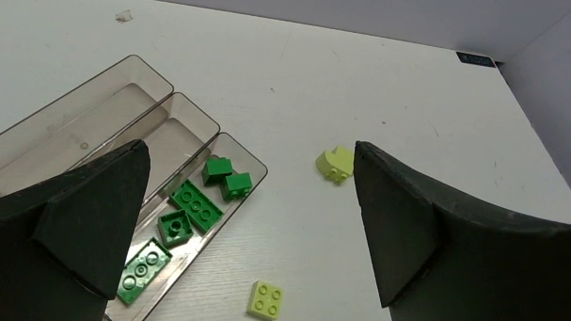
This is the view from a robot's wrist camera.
(1) Could you tell me how far to the left or right the small green brick seen at [216, 168] is from the fingers?
Solution: The sideways correction needed to align the end effector with the small green brick seen at [216, 168] is 0.053 meters to the left.
(2) Looking down the gripper's axis, how far ahead of the tips is the small green brick seen at [216, 168]?
Solution: In the gripper's forward direction, the gap from the tips to the small green brick seen at [216, 168] measures 0.152 meters.
(3) What is the depth gap between the gripper fingertips and the square lime lego seen at [266, 296], along the approach direction only?
Solution: Moving straight along its axis, the tool tip reaches the level of the square lime lego seen at [266, 296] after 0.015 meters.
